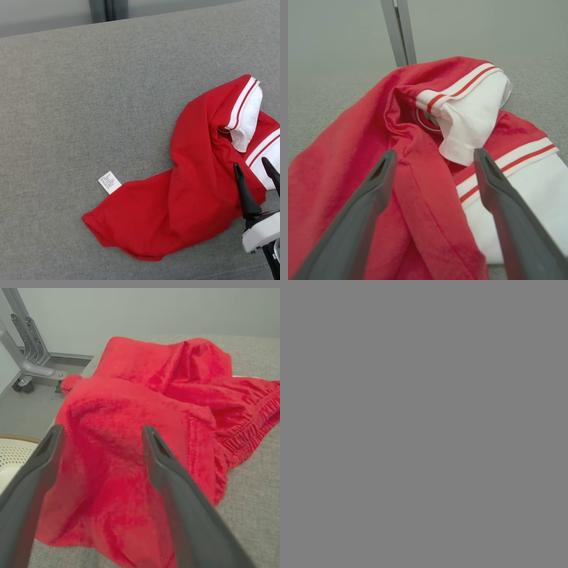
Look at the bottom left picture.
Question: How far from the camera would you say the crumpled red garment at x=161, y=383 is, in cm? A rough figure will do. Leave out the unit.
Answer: 20

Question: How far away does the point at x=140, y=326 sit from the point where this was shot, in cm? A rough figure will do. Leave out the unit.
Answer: 62

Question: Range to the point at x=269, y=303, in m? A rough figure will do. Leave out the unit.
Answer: 0.50

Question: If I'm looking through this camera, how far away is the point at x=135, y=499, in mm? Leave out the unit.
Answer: 135

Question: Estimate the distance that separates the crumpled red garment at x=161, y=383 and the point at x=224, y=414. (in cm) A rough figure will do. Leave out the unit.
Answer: 6

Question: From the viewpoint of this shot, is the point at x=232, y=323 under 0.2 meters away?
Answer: Nope.

